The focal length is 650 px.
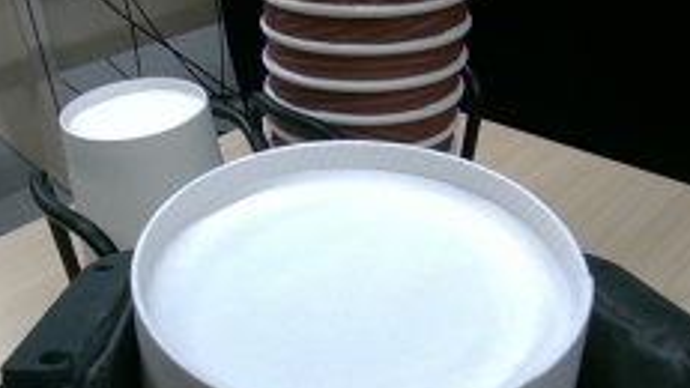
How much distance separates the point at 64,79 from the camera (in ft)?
5.20

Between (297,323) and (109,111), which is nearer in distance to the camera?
(297,323)

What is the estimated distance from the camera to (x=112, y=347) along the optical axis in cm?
7.5

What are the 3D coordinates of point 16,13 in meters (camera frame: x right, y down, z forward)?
(-0.745, -0.409, 1.441)

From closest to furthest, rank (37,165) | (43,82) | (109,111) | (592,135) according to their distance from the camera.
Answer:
1. (109,111)
2. (592,135)
3. (43,82)
4. (37,165)

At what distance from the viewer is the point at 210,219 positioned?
95 millimetres

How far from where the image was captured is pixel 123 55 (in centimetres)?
182.2

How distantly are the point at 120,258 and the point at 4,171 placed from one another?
1.94m

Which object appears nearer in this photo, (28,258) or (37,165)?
(28,258)

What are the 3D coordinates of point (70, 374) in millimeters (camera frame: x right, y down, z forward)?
(-30, 19, 66)

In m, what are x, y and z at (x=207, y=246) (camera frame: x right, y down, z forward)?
(-0.020, 0.007, 0.090)

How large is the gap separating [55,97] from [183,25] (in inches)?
15.80

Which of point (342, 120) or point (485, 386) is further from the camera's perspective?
point (342, 120)

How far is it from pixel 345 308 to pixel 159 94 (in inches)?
7.13

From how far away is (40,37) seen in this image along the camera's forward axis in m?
1.50

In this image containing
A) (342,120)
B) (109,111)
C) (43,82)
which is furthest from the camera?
(43,82)

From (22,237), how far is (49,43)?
1.27 meters

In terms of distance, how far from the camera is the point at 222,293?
0.08 metres

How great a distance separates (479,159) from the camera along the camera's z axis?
19.58 inches

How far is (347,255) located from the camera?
9.0cm

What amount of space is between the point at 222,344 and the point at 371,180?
42 mm

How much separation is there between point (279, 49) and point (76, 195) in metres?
0.10

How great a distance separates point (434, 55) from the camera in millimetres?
261
